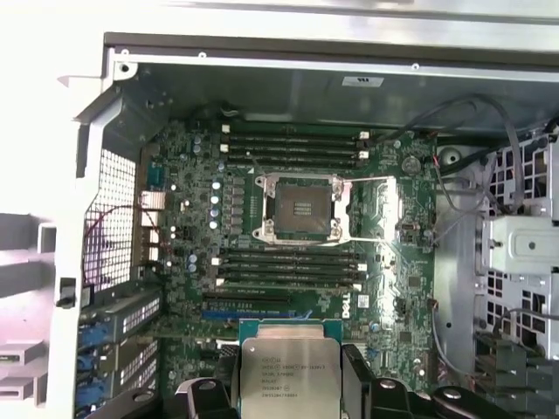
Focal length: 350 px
For my depth test, please say which of the surface at (499, 192) and the cpu at (290, 378) is the farther object. Answer: the surface at (499, 192)
For my depth test, please say which of the surface at (420, 272) and the surface at (257, 326) is the farther object. Answer: the surface at (420, 272)
Please give distance of the surface at (467, 305) from the cpu at (290, 378). Give it in cm. Answer: approximately 31.7 cm
